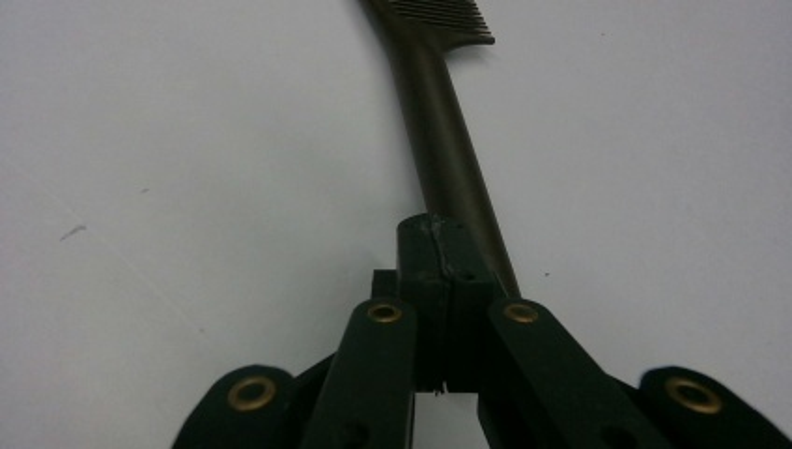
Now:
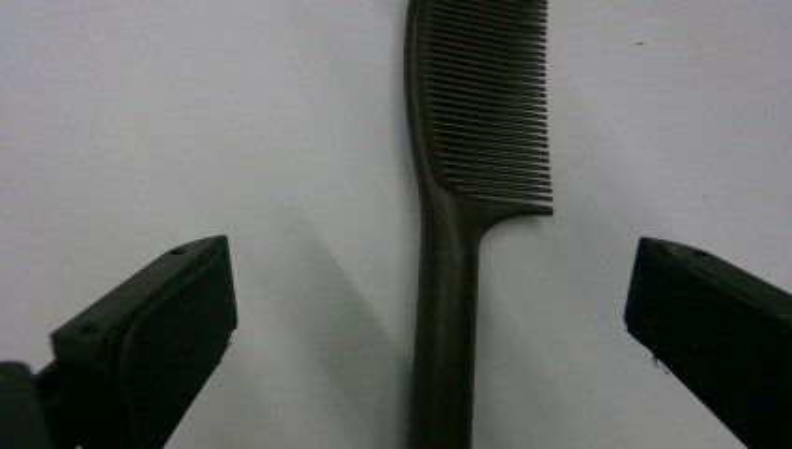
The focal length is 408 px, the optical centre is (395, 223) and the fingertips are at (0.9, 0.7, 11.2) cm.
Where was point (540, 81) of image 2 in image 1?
out of view
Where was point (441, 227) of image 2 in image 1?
[404, 39]
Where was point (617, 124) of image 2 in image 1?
out of view
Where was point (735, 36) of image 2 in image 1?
out of view
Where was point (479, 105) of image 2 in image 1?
out of view
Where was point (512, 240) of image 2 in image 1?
[467, 73]
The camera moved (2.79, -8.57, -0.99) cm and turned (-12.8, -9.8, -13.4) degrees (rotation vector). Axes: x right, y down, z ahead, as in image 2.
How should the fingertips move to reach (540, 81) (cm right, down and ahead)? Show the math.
Match in image 1: out of view, so can't triangulate
Depth ≈ 14.7 cm
Right of the camera = (x - centre x) × depth / focal length = (540 - 395) × 14.7 / 408 = 5.2 cm
Down from the camera = (y - centre y) × depth / focal length = (81 - 223) × 14.7 / 408 = -5.1 cm
From the fingertips = (right, down, depth) - fingertips = (5.2, -5.1, 14.7) - (0.9, 0.7, 11.2) = (4.3, -5.8, 3.5) cm
Between the fingers? no
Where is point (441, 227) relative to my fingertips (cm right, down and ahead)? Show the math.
Match in image 1: (404, 39)
Lens distortion: small
Corrected for the turn = (404, 39) rotated by (12.8, 9.8, 13.4) degrees = (543, -75)
Shift in y = -75 - 227 = -302 px
Pixels from centre = -75 - 223 = -298 px
Depth = (focal length × move down - pixels from centre × move ahead) / shift = (408 × (-8.57) - (-298) × (-0.99)) / (-302) = (-3496.56 - 295.02) / (-302) = -3791.58 / (-302) = 12.6 cm
Right of the camera = (x - centre x) × depth / focal length = (441 - 395) × 12.6 / 408 = 1.4 cm
Down from the camera = (y - centre y) × depth / focal length = (227 - 223) × 12.6 / 408 = 0.1 cm
From the fingertips = (right, down, depth) - fingertips = (1.4, 0.1, 12.6) - (0.9, 0.7, 11.2) = (0.5, -0.6, 1.4) cm
Between the fingers? maybe
